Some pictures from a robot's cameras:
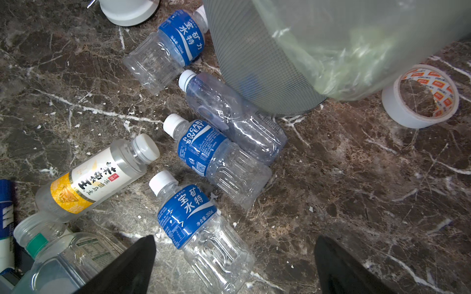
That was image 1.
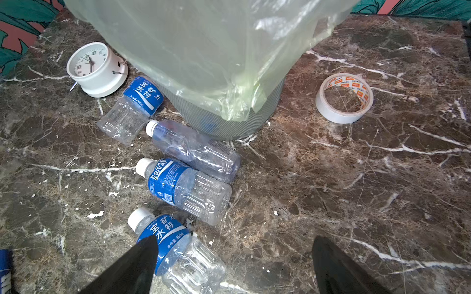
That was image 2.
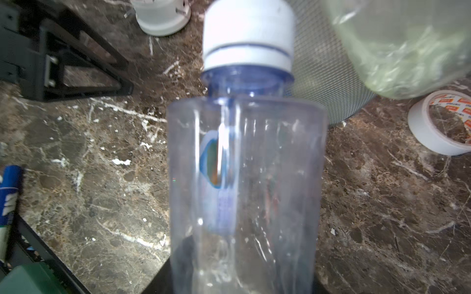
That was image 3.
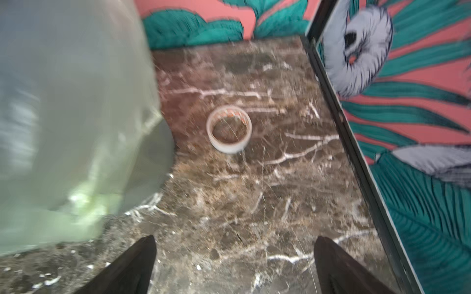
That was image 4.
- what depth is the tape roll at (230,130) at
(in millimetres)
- 358 millimeters.
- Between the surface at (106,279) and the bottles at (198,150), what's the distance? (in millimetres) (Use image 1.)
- 149 millimeters.
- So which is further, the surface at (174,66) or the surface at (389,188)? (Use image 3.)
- The surface at (174,66).
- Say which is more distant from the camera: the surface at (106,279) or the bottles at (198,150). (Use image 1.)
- The bottles at (198,150).
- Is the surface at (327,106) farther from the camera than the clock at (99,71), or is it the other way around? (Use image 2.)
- The clock at (99,71).
